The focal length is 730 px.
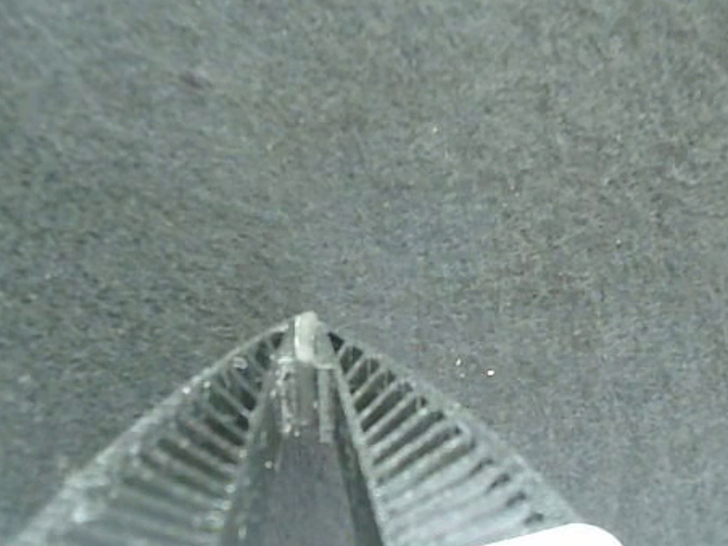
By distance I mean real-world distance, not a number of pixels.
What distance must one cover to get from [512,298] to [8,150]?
3.96 inches

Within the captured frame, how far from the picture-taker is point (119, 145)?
13.7 centimetres

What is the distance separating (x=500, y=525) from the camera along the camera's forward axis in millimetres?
88

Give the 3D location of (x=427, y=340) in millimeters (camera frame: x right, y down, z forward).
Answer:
(13, 14, 149)

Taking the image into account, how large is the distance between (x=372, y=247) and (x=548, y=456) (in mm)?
57

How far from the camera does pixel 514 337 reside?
151mm

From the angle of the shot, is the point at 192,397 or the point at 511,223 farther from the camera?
the point at 511,223

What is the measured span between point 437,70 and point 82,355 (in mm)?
87

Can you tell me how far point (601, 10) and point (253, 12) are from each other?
0.230 ft

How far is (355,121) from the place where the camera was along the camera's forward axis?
142 mm

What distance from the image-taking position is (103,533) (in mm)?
84

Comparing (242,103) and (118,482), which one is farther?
(242,103)

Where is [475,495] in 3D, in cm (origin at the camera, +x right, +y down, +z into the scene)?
(1.4, 2.7, 9.2)

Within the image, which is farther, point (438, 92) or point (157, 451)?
point (438, 92)

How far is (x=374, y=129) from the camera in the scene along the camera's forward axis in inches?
5.63

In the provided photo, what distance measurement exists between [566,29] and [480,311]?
0.06 m

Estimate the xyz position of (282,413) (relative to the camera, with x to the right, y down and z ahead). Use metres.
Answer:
(-0.013, 0.022, 0.117)

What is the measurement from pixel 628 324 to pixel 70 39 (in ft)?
0.41

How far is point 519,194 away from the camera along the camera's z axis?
148mm

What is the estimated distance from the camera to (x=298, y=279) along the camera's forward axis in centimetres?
14.4

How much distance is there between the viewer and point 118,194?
0.14m
